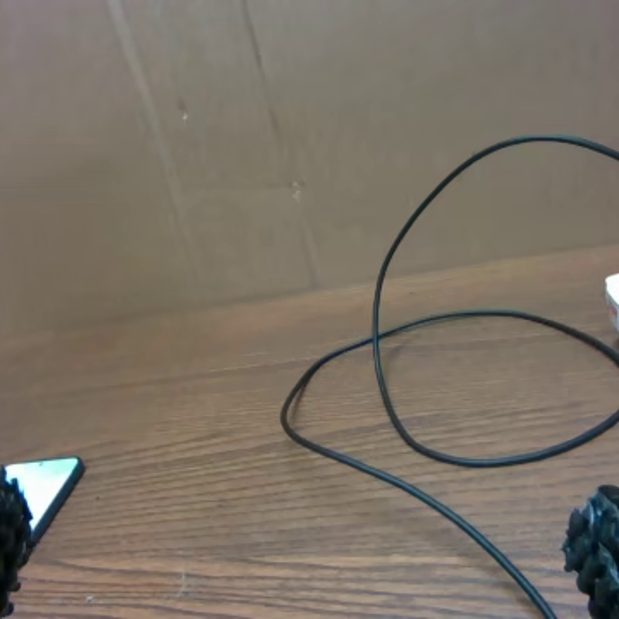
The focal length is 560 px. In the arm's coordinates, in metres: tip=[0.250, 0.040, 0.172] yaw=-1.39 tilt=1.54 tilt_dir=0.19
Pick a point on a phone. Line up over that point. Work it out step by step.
Phone: at (47, 478)
Spot straight below the gripper: below the picture
Error right in the picture: about -0.264 m
Error up in the picture: about 0.259 m
Picture right, in the arm's axes = (cos(yaw), sin(yaw)) = (cos(-1.39), sin(-1.39)) = (0.180, -0.984)
Picture up, in the arm's axes = (-sin(yaw), cos(yaw)) = (0.984, 0.180)
Move = error right * picture right + error up * picture up = -0.264 * (0.180, -0.984) + 0.259 * (0.984, 0.180) = (0.207, 0.306) m
Target = tip + move = (0.250, 0.040) + (0.207, 0.306) = (0.457, 0.346) m
Length of the move = sqrt(0.207^2 + 0.306^2) = 0.369 m
Already lined up (within 0.02 m)? 0.369 >= 0.02, so no
